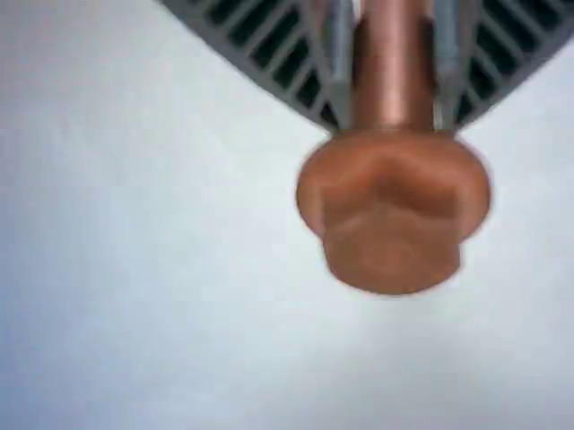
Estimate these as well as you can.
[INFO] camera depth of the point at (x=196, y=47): 0.13 metres
